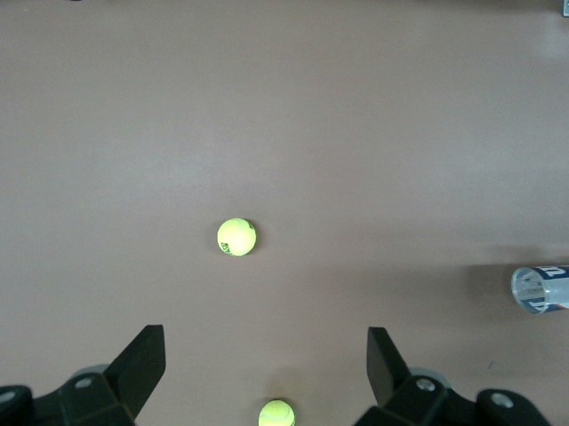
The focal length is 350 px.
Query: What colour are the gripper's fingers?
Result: The gripper's fingers are black.
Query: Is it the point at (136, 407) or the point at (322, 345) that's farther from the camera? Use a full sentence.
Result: In this photo, of the point at (136, 407) and the point at (322, 345), the more distant one is the point at (322, 345).
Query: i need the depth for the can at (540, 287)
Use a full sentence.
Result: The range from the camera to the can at (540, 287) is 59.0 centimetres.
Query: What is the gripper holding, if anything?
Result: Nothing
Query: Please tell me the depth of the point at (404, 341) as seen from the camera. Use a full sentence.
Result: Relative to the camera, the point at (404, 341) sits at a depth of 66.0 centimetres.
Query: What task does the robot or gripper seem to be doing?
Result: It seems to be picking up tennis balls, perhaps to put them in the clear tube.
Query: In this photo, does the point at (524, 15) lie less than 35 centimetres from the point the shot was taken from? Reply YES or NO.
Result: NO.
